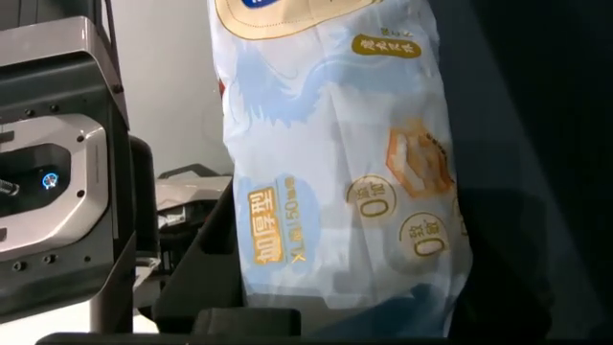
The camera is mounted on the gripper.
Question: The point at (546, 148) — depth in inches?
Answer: Approximately 6.6 inches

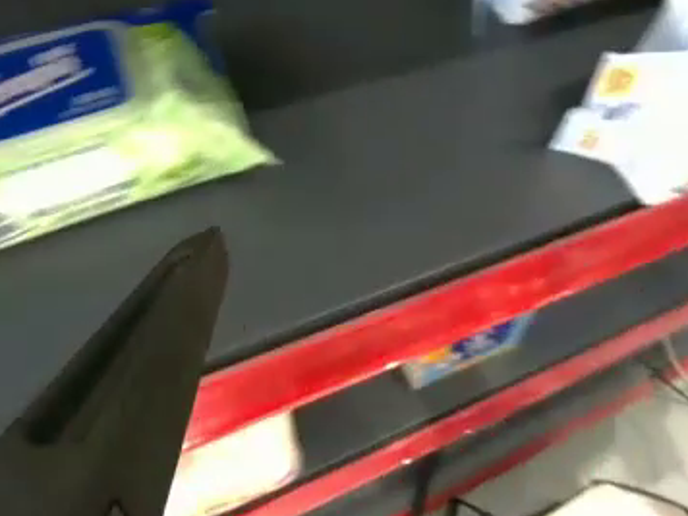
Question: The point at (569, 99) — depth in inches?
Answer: Approximately 16.1 inches

